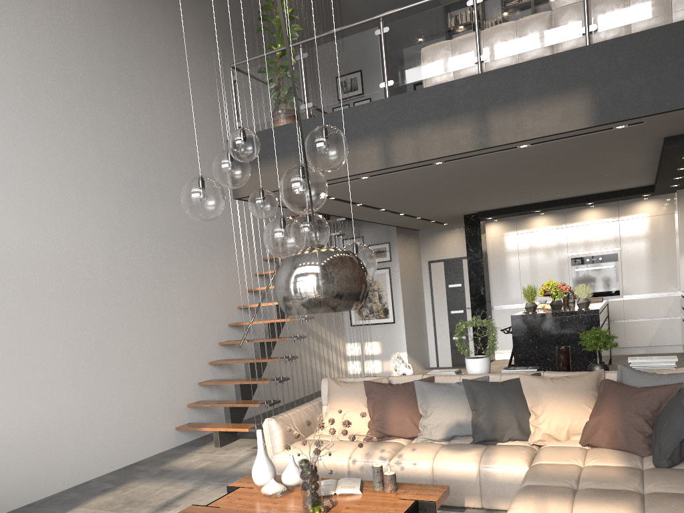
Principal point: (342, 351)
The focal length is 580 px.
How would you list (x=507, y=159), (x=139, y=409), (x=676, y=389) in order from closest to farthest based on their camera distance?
(x=676, y=389), (x=507, y=159), (x=139, y=409)

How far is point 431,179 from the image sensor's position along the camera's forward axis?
601 cm

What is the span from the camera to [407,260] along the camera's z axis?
10.5 metres

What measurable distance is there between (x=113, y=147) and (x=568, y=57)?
4.47 m

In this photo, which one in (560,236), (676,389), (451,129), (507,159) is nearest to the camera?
(676,389)

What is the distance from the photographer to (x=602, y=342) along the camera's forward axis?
450 centimetres

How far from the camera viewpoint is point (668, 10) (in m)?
4.24

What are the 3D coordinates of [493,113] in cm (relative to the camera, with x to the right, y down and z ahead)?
(124, -195, 479)

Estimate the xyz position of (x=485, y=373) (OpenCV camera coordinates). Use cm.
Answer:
(116, 18, 474)

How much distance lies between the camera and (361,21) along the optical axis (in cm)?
526

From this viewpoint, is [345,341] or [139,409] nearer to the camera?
[139,409]

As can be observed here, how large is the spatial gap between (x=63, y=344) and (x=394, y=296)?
6014 millimetres

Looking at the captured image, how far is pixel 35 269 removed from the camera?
209 inches

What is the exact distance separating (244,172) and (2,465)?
3.46 m

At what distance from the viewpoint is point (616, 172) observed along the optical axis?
673 centimetres

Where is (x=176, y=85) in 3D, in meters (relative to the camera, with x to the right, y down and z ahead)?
(-2.00, -3.22, 7.07)

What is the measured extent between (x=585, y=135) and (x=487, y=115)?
802mm

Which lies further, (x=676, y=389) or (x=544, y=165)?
(x=544, y=165)

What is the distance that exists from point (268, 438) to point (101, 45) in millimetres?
4542

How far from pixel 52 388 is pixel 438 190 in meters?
4.59

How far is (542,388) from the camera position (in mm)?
4210

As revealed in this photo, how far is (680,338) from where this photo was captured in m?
8.53

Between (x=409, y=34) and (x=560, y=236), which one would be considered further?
(x=560, y=236)
